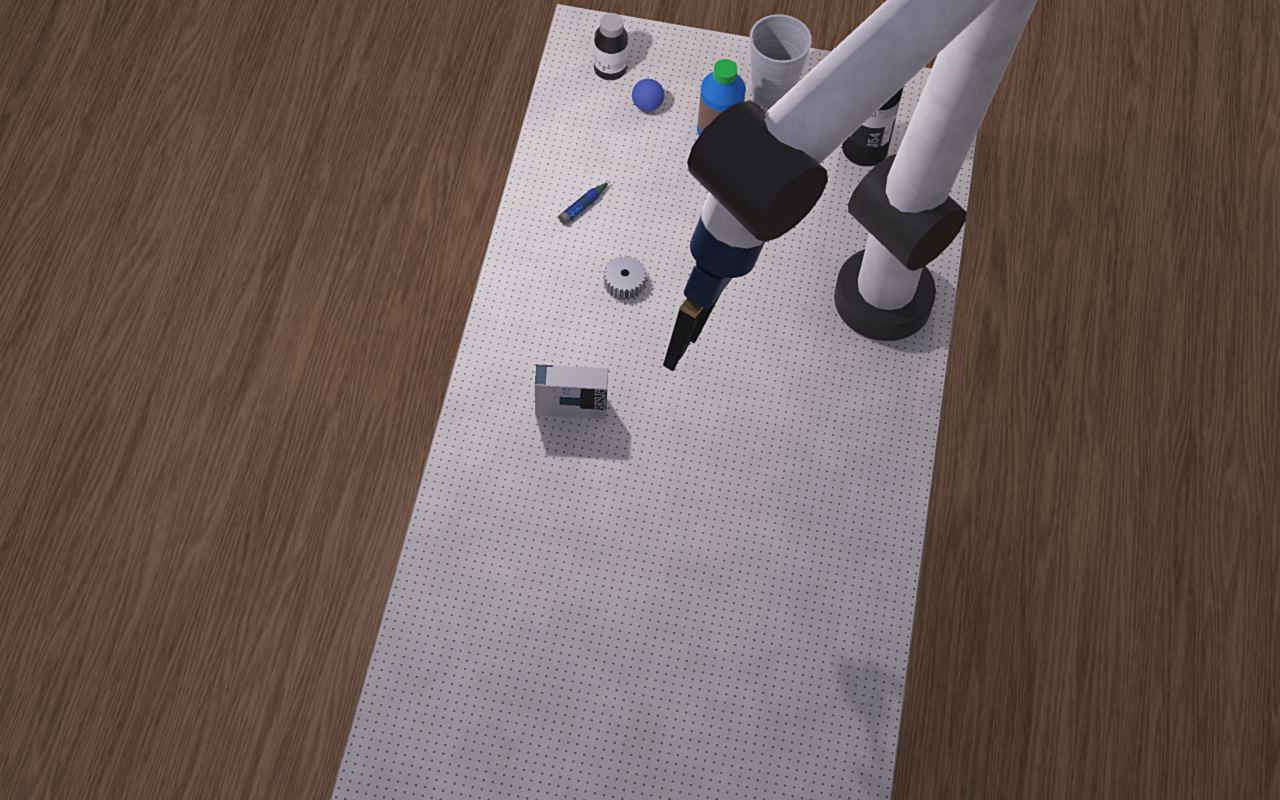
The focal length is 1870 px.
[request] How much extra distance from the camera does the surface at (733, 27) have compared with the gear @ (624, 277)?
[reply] Around 3.4 ft
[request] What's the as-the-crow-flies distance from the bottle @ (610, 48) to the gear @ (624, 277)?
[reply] Around 1.1 ft
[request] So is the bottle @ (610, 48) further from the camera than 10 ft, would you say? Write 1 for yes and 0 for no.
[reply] 0
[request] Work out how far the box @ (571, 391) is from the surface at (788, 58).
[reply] Around 1.9 ft
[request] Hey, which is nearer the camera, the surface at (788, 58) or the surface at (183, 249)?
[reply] The surface at (788, 58)
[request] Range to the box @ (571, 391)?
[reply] Around 7.1 ft
